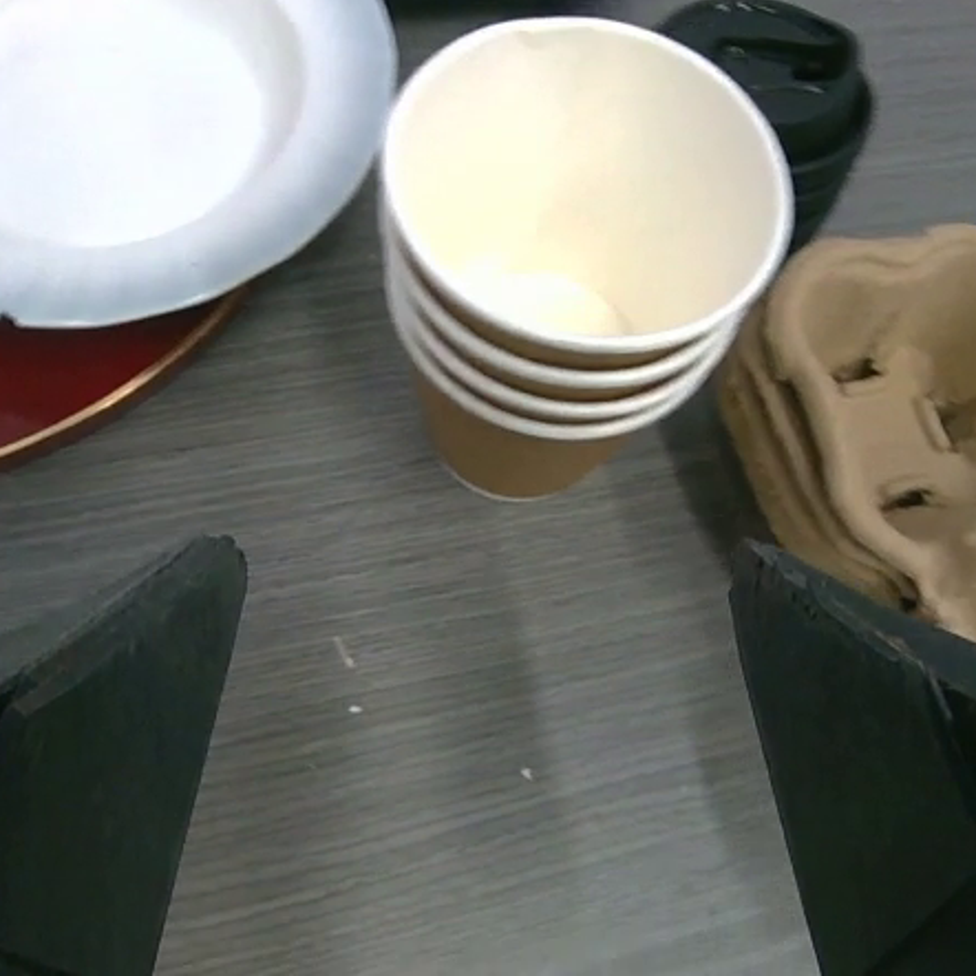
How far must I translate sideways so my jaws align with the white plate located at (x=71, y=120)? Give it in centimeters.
15.3 centimeters to the left.
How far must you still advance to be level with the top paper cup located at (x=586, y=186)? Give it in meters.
0.119 meters.
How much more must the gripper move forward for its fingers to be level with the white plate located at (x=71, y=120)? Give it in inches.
8.5 inches.
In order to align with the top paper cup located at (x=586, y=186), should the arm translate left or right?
Right.
